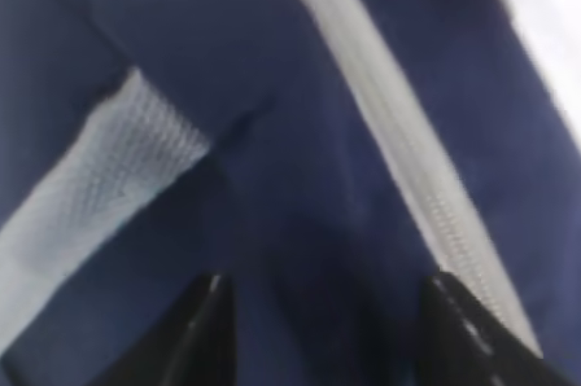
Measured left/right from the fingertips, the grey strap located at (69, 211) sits 4.7cm left.
